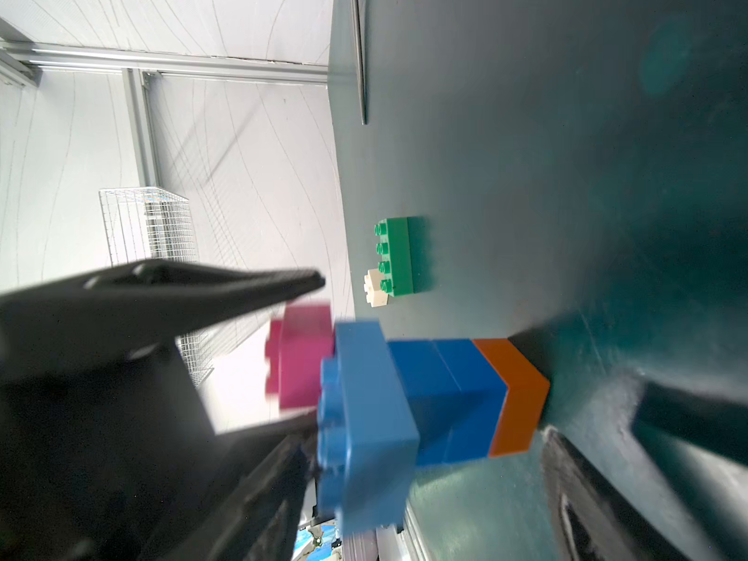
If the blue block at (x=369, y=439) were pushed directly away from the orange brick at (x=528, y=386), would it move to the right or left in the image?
left
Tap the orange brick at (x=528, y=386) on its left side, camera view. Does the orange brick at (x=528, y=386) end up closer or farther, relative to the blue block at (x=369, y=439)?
farther
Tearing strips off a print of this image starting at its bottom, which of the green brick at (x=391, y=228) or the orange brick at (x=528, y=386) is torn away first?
the orange brick
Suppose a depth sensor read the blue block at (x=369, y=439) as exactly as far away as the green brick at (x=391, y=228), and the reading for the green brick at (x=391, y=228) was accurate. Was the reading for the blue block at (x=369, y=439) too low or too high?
too high
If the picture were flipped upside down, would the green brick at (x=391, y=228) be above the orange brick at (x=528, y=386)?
no
